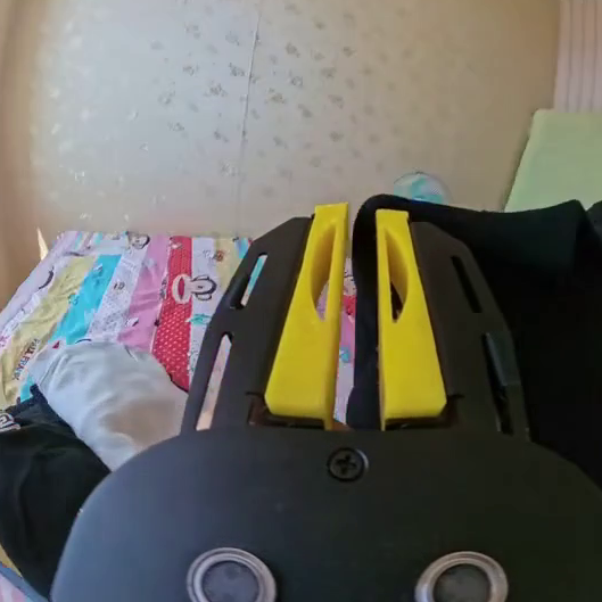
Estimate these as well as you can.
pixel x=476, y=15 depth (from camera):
1620 mm
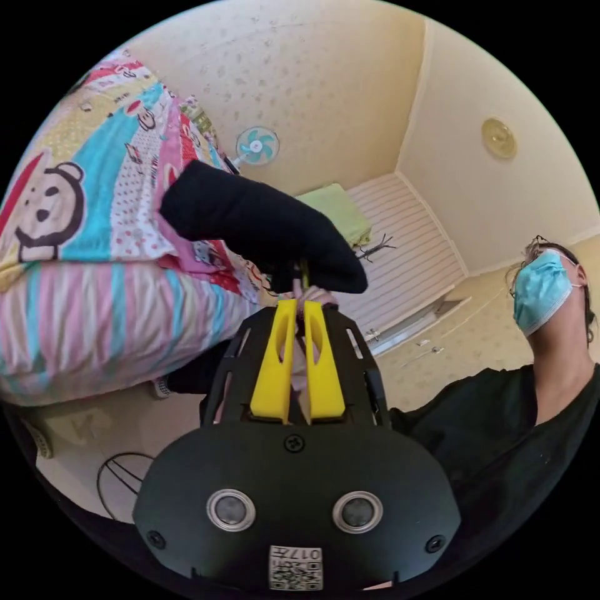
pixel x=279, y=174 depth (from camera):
2098 mm
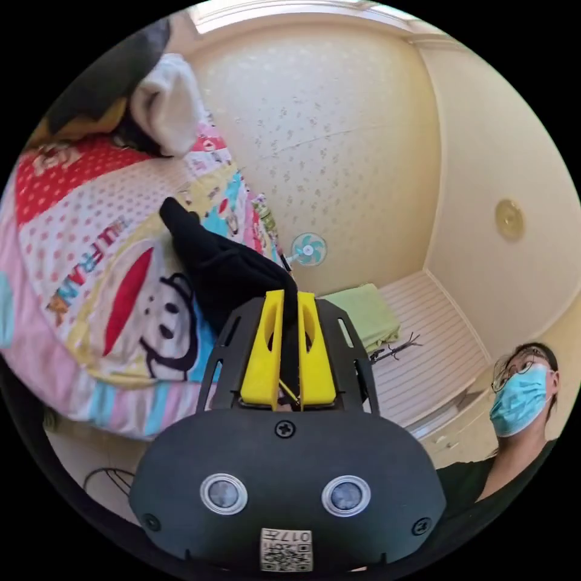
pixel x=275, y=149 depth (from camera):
1404 mm
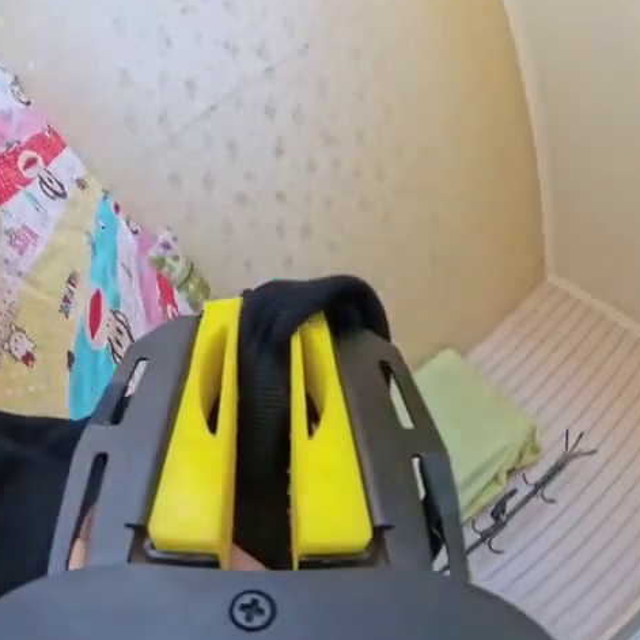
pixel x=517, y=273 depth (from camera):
3522 mm
